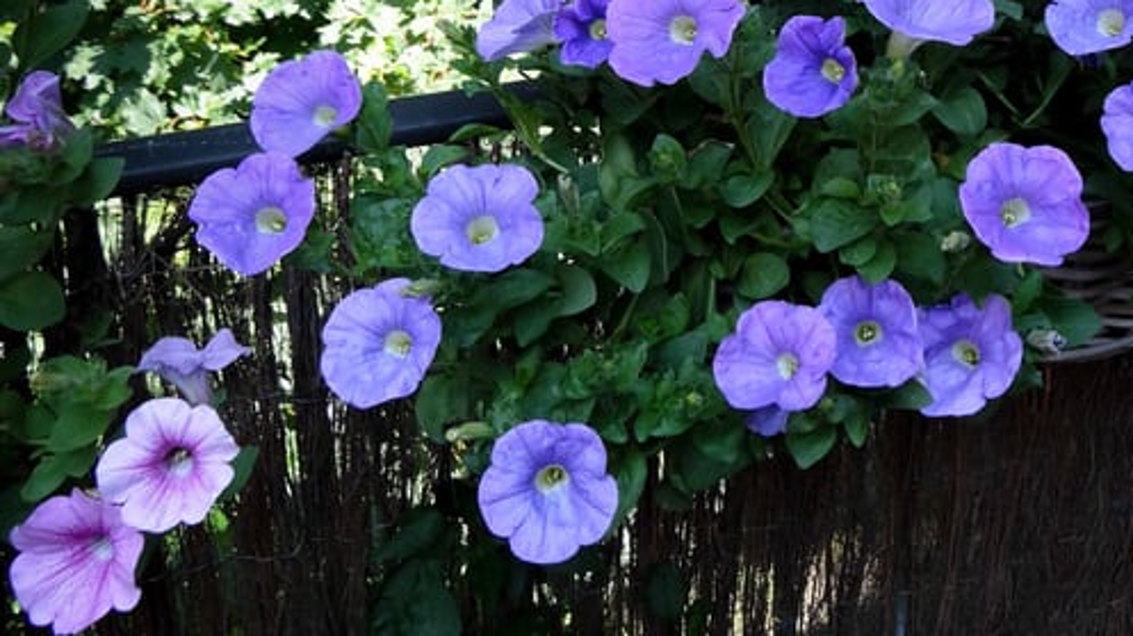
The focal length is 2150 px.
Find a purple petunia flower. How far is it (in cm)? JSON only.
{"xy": [548, 491], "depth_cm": 103.7}
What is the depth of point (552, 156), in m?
1.137
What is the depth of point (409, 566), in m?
1.212
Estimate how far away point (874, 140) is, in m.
1.079
